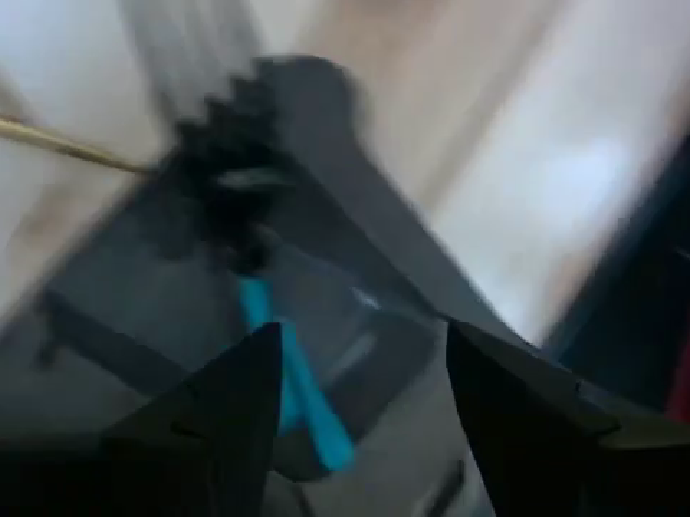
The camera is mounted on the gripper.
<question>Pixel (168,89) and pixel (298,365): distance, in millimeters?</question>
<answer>My estimate is 136 mm.</answer>
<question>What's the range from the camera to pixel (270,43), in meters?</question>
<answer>The depth is 0.184 m.</answer>
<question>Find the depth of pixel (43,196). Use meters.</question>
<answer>Pixel (43,196) sits about 0.163 m away.</answer>
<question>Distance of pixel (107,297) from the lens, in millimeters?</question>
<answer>Maybe 182 mm.</answer>
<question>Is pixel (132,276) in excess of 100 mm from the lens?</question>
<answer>Yes.</answer>
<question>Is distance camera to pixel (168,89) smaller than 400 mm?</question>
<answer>Yes.</answer>
